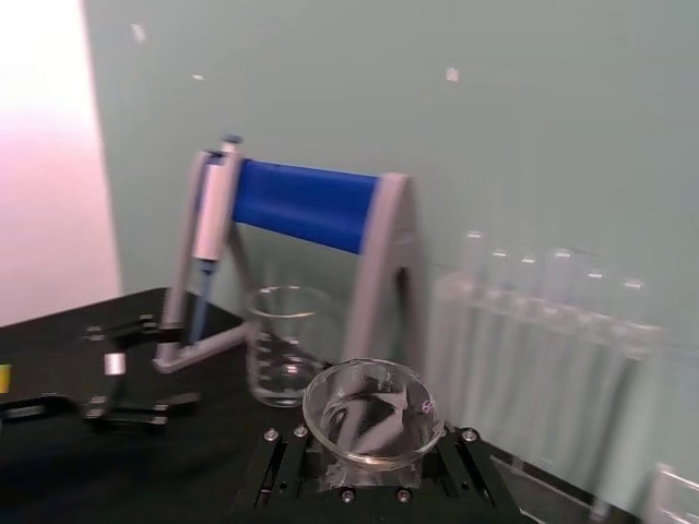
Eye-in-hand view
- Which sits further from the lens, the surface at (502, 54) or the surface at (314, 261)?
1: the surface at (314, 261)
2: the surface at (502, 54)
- 1
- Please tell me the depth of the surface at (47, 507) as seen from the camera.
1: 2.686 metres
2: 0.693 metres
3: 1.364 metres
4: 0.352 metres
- 4
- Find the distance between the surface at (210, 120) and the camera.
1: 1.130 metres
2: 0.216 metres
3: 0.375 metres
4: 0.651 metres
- 4
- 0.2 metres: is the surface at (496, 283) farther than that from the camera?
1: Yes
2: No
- 1
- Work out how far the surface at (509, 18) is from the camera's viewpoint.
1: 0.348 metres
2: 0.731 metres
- 1
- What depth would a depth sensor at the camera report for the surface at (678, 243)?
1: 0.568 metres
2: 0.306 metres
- 2
